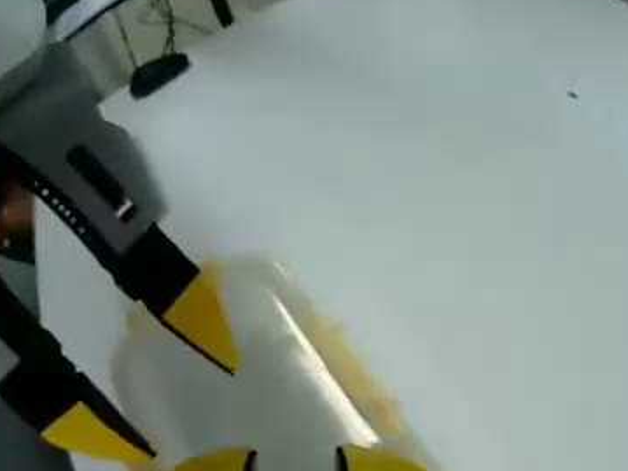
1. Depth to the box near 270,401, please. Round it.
21 cm
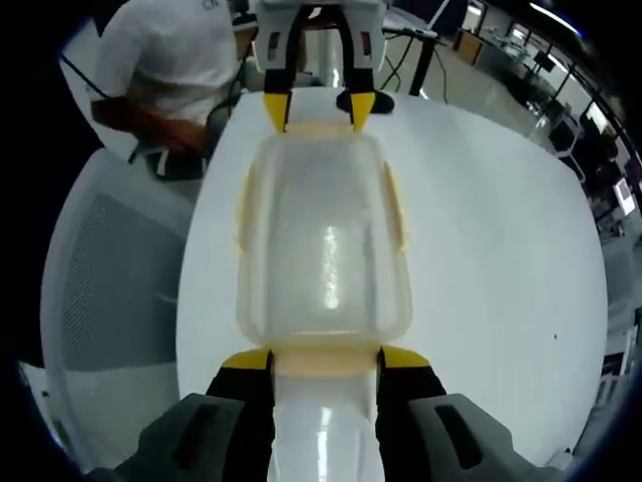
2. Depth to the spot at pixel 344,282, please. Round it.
17 cm
